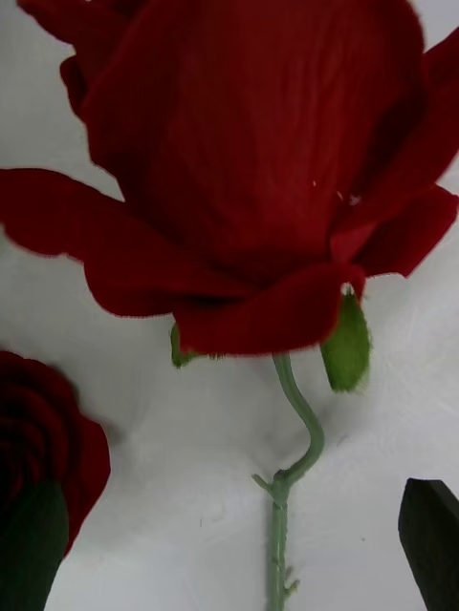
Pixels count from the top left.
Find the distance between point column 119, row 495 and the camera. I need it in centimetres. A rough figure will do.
15 centimetres
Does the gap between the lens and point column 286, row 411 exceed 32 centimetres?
no
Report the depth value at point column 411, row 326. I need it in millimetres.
118 millimetres
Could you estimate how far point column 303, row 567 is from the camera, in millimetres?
151 millimetres
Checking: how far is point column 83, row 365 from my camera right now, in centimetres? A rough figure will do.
13 centimetres
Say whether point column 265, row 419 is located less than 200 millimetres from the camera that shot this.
yes
